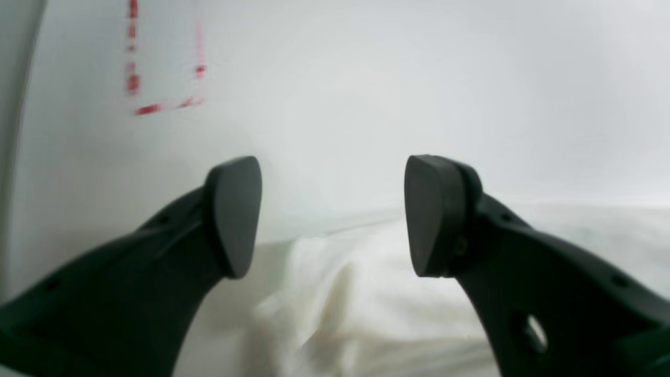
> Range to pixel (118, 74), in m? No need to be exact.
Approximately 0.33 metres
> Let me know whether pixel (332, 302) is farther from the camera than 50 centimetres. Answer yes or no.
No
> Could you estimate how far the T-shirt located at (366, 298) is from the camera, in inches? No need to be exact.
Approximately 10 inches
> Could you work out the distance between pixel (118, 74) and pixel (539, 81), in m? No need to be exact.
Approximately 0.45 metres
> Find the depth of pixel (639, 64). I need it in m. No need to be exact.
Approximately 0.24 metres
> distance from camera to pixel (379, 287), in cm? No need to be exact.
Approximately 24 centimetres
